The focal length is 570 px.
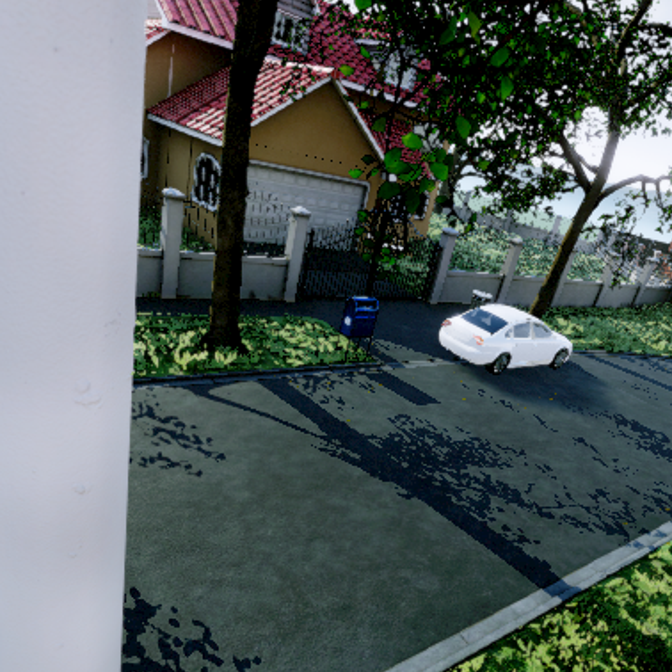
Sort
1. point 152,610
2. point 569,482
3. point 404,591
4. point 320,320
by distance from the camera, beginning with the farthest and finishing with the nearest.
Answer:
point 320,320
point 569,482
point 404,591
point 152,610

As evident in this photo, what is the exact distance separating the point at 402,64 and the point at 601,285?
23.2 m

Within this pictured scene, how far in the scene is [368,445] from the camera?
9696 millimetres

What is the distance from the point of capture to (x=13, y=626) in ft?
3.24

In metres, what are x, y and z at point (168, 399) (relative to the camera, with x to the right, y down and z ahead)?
(-2.84, 1.15, 9.90)

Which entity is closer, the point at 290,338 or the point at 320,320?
the point at 290,338

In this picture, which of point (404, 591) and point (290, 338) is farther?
point (290, 338)

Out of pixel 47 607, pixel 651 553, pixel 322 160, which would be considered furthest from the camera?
pixel 322 160

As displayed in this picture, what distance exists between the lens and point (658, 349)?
2137cm

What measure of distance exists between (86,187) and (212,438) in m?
8.52

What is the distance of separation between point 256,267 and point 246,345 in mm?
3587

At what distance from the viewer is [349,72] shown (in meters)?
5.93

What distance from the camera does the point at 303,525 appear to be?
24.0ft

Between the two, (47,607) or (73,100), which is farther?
(47,607)

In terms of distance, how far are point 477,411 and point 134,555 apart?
7932mm

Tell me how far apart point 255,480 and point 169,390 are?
9.92 feet

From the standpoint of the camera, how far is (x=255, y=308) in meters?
15.2

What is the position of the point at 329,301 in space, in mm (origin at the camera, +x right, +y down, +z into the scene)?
(-131, -915, 17348)

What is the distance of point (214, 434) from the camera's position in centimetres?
907

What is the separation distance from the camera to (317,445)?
9.36 m

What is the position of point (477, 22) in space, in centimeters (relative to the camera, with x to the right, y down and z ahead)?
(71, -152, 301)

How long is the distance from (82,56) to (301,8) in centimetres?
2682

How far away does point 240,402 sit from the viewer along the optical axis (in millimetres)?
10297
